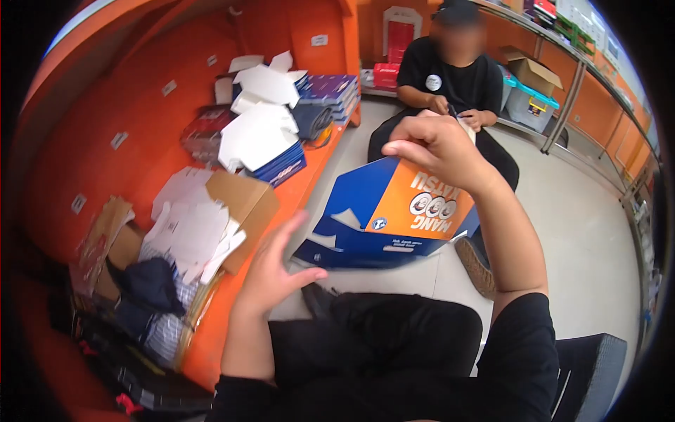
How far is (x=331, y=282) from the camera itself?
72.0 cm

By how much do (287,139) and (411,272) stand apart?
63.2 centimetres

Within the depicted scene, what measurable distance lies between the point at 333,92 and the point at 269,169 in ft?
1.45

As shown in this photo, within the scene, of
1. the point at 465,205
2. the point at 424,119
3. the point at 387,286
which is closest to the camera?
the point at 424,119

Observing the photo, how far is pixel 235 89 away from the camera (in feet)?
2.41

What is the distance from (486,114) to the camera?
733 millimetres

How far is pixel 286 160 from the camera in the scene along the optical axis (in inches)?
26.56

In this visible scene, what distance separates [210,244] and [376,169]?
461 mm

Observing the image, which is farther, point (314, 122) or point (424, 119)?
point (314, 122)

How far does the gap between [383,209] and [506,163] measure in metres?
0.92

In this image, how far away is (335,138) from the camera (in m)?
0.83

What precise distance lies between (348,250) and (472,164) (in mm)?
207

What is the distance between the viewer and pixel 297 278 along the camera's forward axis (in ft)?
0.82

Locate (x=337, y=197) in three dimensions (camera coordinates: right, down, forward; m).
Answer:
(0.000, -0.023, 0.235)

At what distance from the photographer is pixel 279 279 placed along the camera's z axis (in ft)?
0.81

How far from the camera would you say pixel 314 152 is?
77.2cm

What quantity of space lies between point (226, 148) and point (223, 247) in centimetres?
34.5

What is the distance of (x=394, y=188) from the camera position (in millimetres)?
232

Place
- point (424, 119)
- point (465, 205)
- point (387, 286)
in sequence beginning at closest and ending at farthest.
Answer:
point (424, 119) → point (465, 205) → point (387, 286)

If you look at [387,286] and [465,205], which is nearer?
[465,205]

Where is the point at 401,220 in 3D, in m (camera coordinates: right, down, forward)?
(0.081, 0.003, 0.269)

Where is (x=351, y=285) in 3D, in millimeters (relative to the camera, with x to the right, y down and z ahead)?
(47, 224, 707)
